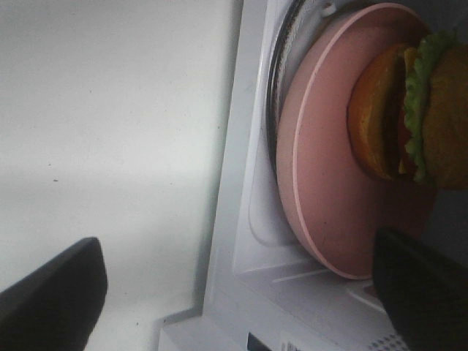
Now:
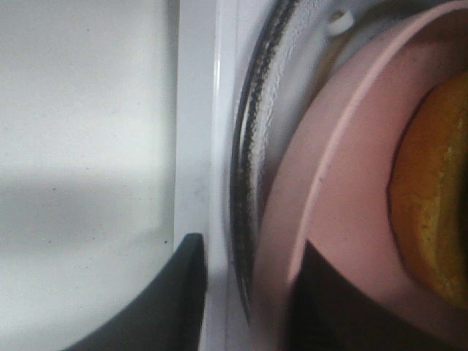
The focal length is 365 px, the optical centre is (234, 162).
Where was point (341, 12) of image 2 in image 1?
[330, 4]
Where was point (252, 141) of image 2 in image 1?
[280, 63]
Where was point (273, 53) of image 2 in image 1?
[293, 20]
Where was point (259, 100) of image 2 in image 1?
[284, 44]
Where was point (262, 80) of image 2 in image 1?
[286, 34]
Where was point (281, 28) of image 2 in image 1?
[298, 9]
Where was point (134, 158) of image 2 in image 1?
[210, 74]
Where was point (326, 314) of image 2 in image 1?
on the gripper
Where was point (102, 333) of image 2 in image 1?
on the gripper
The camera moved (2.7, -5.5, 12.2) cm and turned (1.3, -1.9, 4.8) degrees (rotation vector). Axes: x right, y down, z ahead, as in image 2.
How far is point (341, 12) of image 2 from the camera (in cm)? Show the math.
Same point in image 1: (330, 4)
Lens distortion: small
With the camera's turn undone = (330, 4) rotated by (-1.3, 1.9, -4.8) degrees = (329, 4)
Parallax in x = 329 - 341 = -12 px
Pixels from centre = 329 - 234 = 95 px
Depth = (focal length * move right - pixels from centre * move ahead) / parallax = (365 * 2.7 - 95 * 12.2) / (-12) = (985.5 - 1159) / (-12) = -173.5 / (-12) = 14.5 cm
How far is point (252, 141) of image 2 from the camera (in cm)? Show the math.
Same point in image 1: (280, 63)
Lens distortion: small
With the camera's turn undone = (280, 63) rotated by (-1.3, 1.9, -4.8) degrees = (284, 67)
Parallax in y = 67 - 141 = -74 px
Pixels from centre = 67 - 162 = -95 px
Depth = (focal length * move down - pixels from centre * move ahead) / parallax = (365 * (-5.5) - (-95) * 12.2) / (-74) = (-2007.5 - (-1159)) / (-74) = -848.5 / (-74) = 11.5 cm
